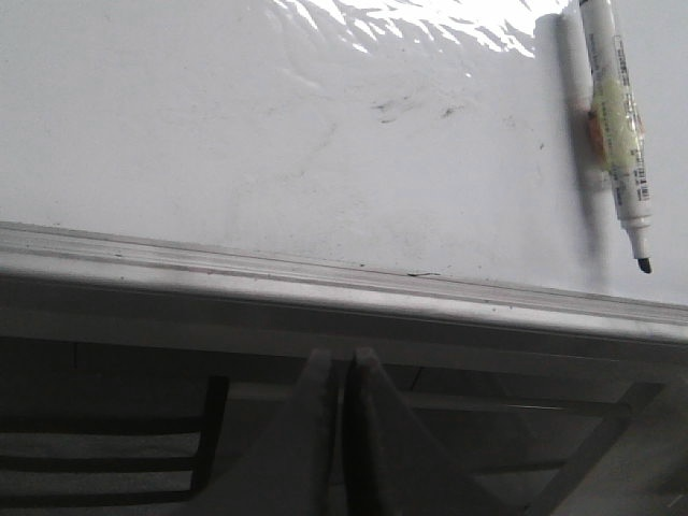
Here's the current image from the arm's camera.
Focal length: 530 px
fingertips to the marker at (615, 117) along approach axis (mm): 145
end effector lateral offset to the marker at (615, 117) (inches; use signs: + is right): +5
